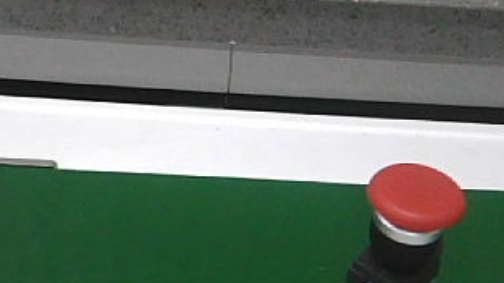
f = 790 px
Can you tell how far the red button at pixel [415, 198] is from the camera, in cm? 30.8 centimeters.
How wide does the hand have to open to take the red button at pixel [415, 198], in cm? 3.7 centimeters.
